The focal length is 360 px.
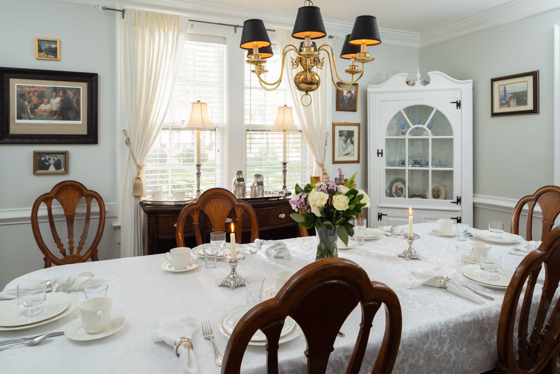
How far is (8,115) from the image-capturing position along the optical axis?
2762 millimetres

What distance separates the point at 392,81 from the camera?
12.7 feet

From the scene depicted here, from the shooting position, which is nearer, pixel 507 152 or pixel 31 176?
pixel 31 176

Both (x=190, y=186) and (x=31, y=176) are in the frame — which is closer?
(x=31, y=176)

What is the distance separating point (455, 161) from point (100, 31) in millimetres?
3589

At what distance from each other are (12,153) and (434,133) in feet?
12.9

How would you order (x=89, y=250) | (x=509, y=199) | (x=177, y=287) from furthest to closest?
(x=509, y=199) → (x=89, y=250) → (x=177, y=287)

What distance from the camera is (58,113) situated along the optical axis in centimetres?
291

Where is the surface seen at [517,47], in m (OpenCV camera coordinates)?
(2.22, -1.30, 3.33)

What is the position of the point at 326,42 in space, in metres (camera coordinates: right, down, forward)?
(0.51, -1.57, 3.86)

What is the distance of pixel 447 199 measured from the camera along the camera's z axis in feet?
12.5

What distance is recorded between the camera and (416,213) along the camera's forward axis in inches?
154

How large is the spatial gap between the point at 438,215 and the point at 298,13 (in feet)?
9.79

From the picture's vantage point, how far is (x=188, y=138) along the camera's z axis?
3426 mm

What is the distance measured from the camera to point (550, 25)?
308 centimetres

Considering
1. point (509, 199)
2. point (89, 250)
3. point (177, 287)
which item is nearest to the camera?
point (177, 287)

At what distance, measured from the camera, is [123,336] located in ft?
3.45

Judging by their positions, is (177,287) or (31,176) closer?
(177,287)

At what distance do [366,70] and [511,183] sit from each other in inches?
75.7

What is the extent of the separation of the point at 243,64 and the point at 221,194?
1.79 m

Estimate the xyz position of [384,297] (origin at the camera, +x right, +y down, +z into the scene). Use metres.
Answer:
(0.24, 0.25, 0.80)

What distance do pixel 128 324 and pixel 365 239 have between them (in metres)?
1.45

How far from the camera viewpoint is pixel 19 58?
9.17ft
